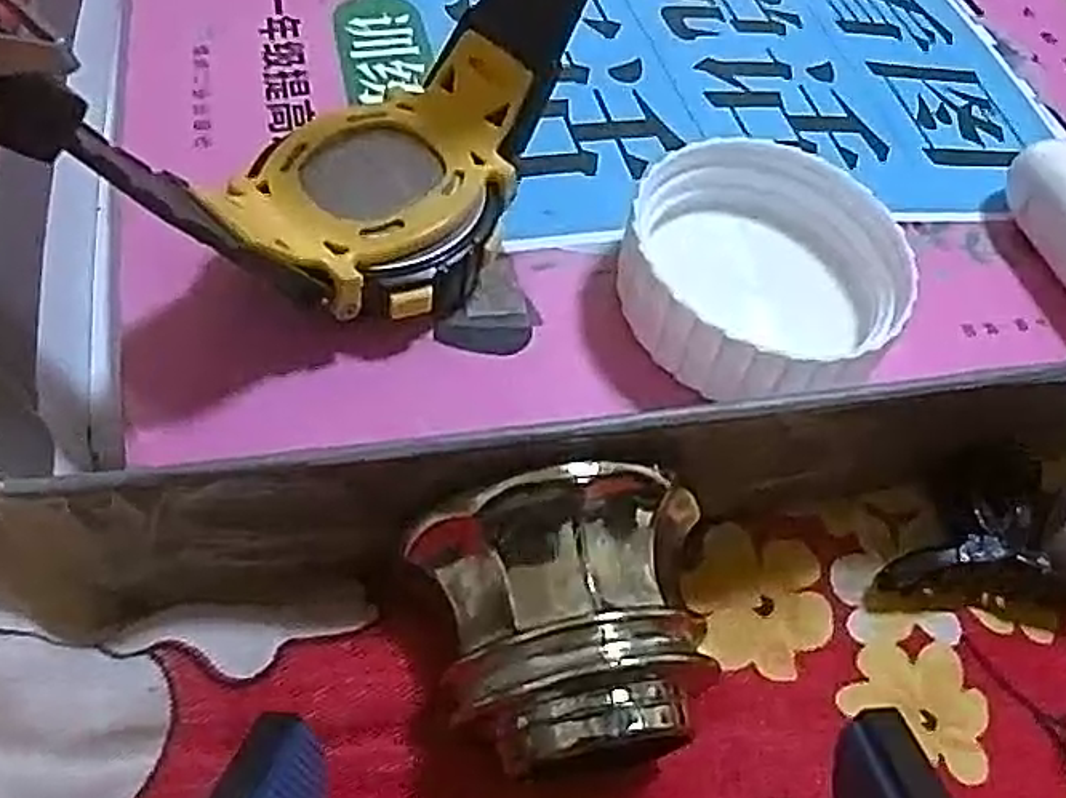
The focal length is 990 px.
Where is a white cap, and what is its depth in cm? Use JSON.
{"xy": [767, 275], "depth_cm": 16.8}
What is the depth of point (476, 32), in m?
0.156
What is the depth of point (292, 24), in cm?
19.3
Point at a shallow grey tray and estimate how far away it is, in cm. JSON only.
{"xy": [432, 480], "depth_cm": 11.9}
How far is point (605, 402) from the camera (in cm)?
15.9
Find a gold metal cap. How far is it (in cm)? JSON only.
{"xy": [567, 635], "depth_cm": 11.8}
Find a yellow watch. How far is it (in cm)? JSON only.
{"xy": [375, 203], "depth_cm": 14.8}
